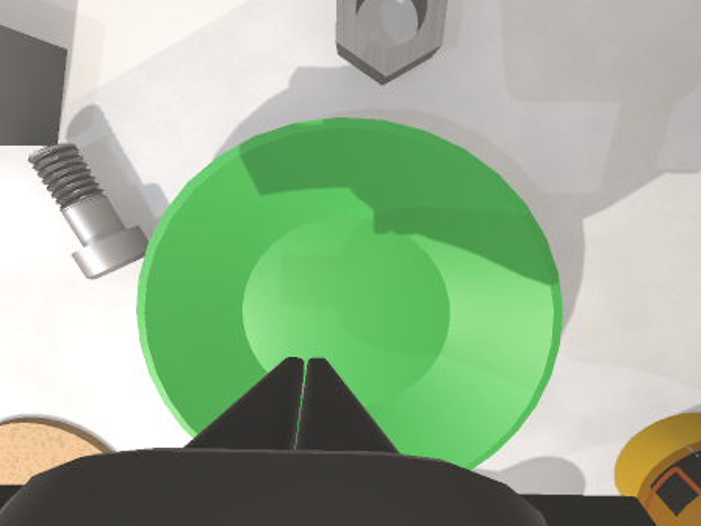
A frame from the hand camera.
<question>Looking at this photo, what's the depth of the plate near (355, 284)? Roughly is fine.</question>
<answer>150 millimeters</answer>
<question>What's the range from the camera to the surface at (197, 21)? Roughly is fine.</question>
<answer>127 millimeters</answer>
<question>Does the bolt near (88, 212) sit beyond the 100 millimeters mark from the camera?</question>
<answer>Yep</answer>
